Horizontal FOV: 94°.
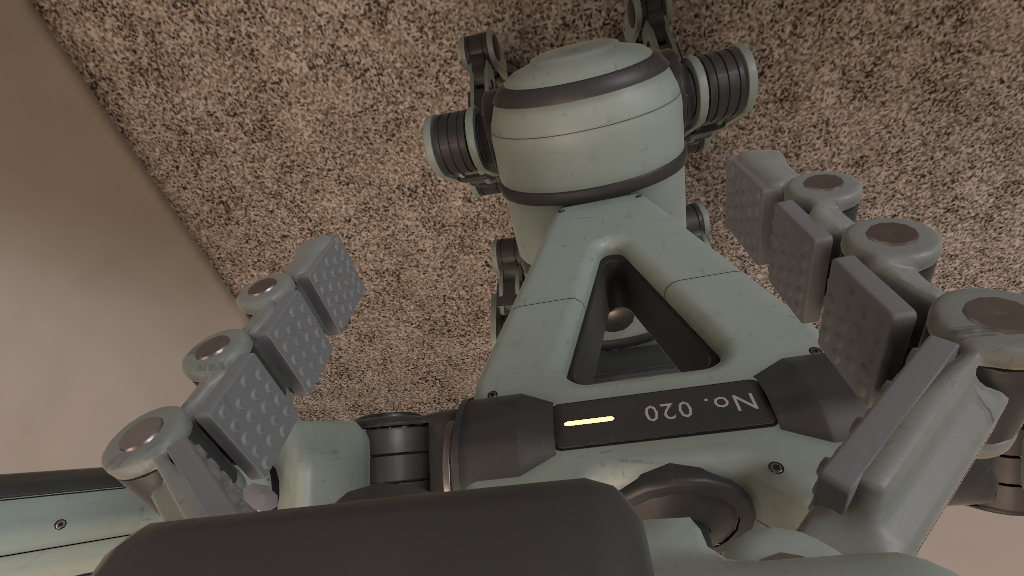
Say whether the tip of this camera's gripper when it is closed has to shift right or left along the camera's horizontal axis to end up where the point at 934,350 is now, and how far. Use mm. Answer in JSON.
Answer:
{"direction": "right", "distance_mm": 55}

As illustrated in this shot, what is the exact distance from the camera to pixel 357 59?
1.064 meters

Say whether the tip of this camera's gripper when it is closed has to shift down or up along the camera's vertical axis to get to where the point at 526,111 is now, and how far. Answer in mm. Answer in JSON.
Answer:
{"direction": "up", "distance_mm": 196}

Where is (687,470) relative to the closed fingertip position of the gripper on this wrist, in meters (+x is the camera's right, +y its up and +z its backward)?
(0.104, -0.131, -0.150)

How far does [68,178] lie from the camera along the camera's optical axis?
1.034 metres

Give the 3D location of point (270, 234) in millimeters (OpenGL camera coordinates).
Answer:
(-666, 148, -1328)

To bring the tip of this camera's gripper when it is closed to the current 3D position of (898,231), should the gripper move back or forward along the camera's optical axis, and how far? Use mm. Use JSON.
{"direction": "back", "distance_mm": 60}

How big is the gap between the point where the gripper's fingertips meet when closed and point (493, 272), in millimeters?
1231

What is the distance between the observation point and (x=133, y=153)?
120.0 cm

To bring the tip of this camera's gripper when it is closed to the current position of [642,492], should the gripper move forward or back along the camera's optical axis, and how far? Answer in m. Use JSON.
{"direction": "forward", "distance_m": 0.151}

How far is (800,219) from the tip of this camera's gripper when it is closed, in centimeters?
7.3

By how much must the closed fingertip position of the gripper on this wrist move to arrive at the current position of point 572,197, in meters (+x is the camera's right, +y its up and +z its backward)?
(0.073, 0.098, -0.469)

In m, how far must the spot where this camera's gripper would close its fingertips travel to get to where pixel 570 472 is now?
0.216

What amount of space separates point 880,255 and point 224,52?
4.296 ft

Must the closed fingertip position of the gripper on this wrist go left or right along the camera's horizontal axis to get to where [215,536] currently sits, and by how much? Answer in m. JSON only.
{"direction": "left", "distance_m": 0.021}

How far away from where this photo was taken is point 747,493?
30.3 cm

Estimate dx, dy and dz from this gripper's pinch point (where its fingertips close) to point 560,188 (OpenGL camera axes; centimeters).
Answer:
(5.7, 10.9, -46.9)

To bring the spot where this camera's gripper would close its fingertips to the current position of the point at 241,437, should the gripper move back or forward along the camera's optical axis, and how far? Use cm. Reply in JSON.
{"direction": "back", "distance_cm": 4.8}

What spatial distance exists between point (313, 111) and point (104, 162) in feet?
1.633

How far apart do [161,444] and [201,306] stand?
4.837 feet
